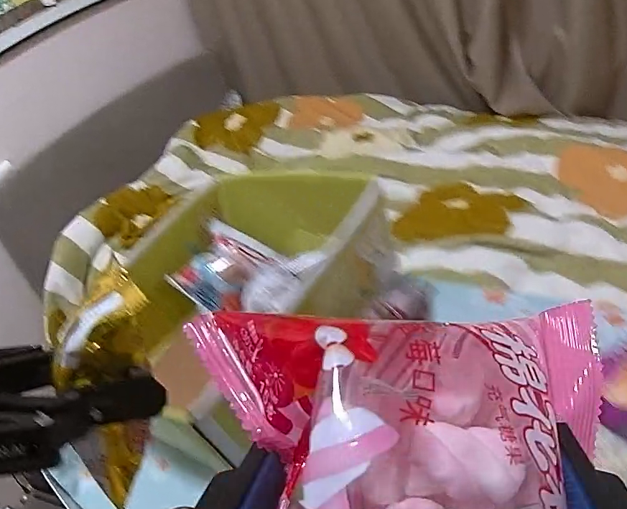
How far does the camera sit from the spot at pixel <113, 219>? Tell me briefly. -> The depth is 44.9 inches.
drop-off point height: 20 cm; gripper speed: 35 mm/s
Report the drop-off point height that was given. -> The drop-off point height is 20 cm.
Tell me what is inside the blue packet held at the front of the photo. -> The packet is pink, not blue; it holds pink, puffy candy.
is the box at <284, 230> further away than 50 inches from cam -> No
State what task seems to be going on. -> Sorting snack packets into or out of a box.
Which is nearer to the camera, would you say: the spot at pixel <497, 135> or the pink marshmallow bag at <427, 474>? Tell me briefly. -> The pink marshmallow bag at <427, 474> is closer to the camera.
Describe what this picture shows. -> A black gripper holds a pink packet of candy in front of an open green box with other packets in it, on a bed with striped, floral bedding, while another black gripper is beside a gold packet at the left.
